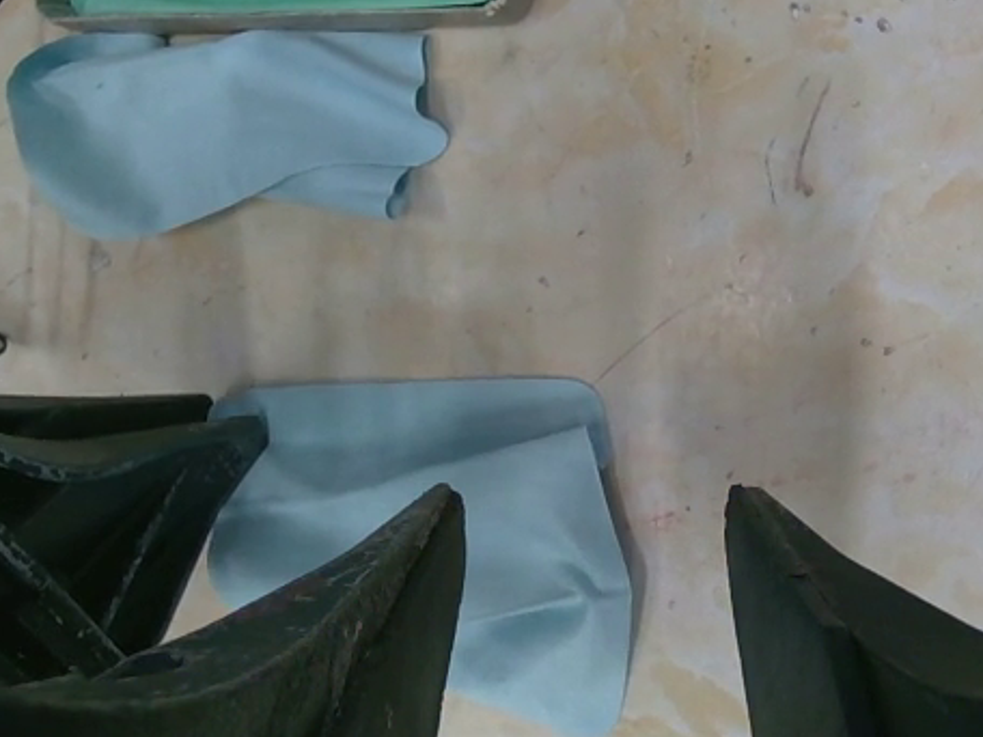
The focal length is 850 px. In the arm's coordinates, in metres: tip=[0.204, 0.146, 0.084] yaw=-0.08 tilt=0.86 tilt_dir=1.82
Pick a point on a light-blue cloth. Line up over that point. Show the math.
Light-blue cloth: pixel (149, 132)
Going straight down, the gripper lands at: (703, 444)
Offset right in the picture ≈ -0.169 m
Offset up in the picture ≈ 0.087 m
Picture right, in the arm's axes = (cos(yaw), sin(yaw)) = (cos(-0.08), sin(-0.08)) = (0.997, -0.080)
Picture up, in the arm's axes = (-sin(yaw), cos(yaw)) = (0.080, 0.997)
Move = offset right · picture right + offset up · picture up = -0.169 · (0.997, -0.080) + 0.087 · (0.080, 0.997) = (-0.162, 0.100) m
Goal = tip + move = (0.204, 0.146) + (-0.162, 0.100) = (0.042, 0.246) m
Length of the move = √((-0.162)² + 0.100²) = 0.190 m
Lined up already (within 0.02 m)? 0.190 ≥ 0.02, so no
